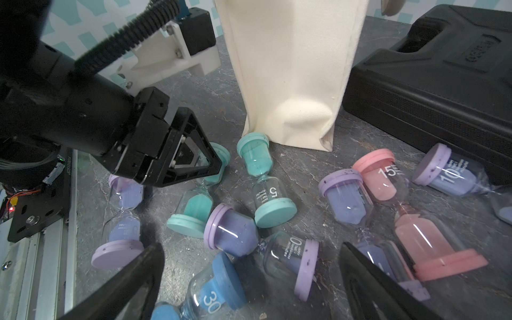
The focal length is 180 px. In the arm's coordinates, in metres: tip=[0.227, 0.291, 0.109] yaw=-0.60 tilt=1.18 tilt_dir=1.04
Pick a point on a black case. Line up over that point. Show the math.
Black case: at (431, 89)
Going straight down, the gripper lands at: (269, 285)
Offset right in the image: about 0.186 m
Offset up in the image: about 0.150 m
Image right, in the arm's axes = (cos(yaw), sin(yaw)) = (cos(-0.60), sin(-0.60)) = (0.825, -0.565)
Image up, in the arm's axes = (-sin(yaw), cos(yaw)) = (0.565, 0.825)
Move = offset right * image right + offset up * image up = 0.186 * (0.825, -0.565) + 0.150 * (0.565, 0.825) = (0.238, 0.019) m
Target = tip + move = (0.227, 0.291) + (0.238, 0.019) = (0.465, 0.310) m
Distance to move = sqrt(0.238^2 + 0.019^2) = 0.239 m
Lined up to begin with (within 0.02 m)? 0.239 >= 0.02, so no
